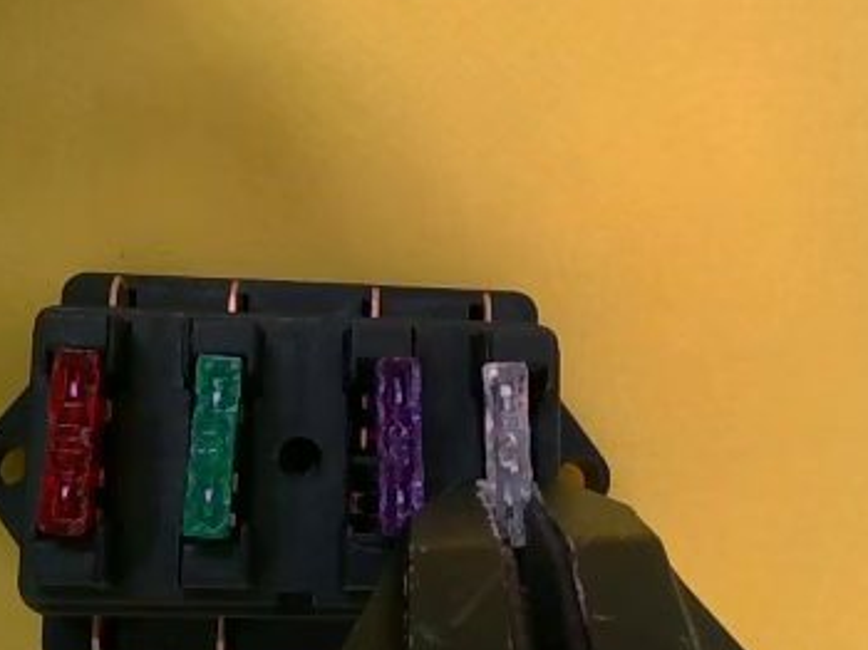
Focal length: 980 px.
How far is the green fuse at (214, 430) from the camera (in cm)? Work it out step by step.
Real size ≈ 2.3 cm
Edge pixels: (207, 540), (220, 355)
Size in pixels = √((220 - 207)² + (540 - 355)²) = 185 px
Distance = focal length × real size / size in pixels = 980 × 2.3 / 185 = 12.2 cm
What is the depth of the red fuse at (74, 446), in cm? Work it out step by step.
Real size ≈ 2.3 cm
Edge pixels: (66, 536), (84, 348)
Size in pixels = √((84 - 66)² + (536 - 348)²) = 189 px
Distance = focal length × real size / size in pixels = 980 × 2.3 / 189 = 11.9 cm
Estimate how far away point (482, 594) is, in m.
0.073
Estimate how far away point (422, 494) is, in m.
0.120
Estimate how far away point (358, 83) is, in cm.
14.6
